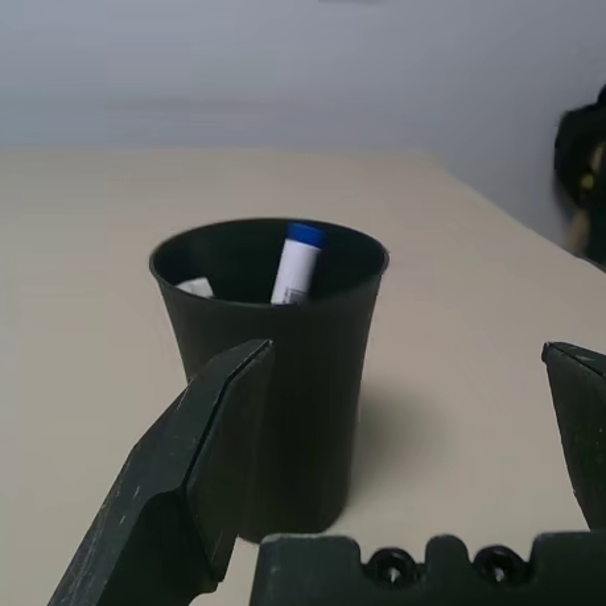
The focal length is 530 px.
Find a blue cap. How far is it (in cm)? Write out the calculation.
Pixel: (305, 235)
Edges: (288, 229), (324, 240)
Span in pixels = √((324 - 288)² + (240 - 229)²) = 38 px
Real span ≈ 1.7 cm
Depth = focal length × real span / span in pixels = 530 × 1.7 / 38 = 23.7 cm
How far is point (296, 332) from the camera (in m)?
0.174
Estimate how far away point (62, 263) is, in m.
0.472
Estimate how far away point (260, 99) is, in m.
1.399
